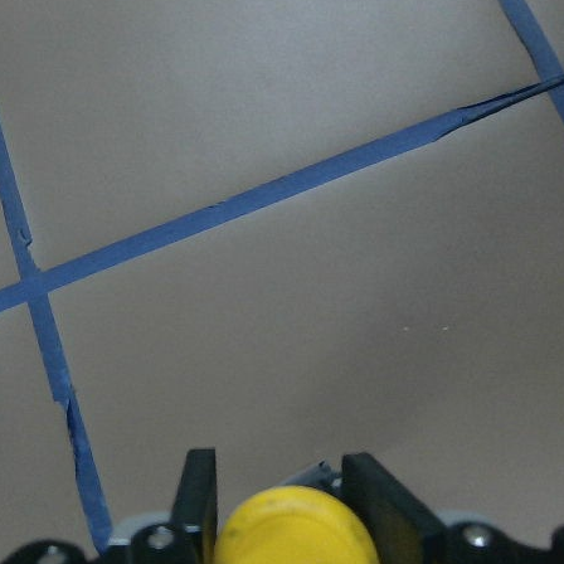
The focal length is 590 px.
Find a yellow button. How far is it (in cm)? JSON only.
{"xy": [292, 530], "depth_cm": 12.7}
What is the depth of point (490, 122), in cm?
24.1
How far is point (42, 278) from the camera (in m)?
0.260
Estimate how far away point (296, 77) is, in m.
0.258
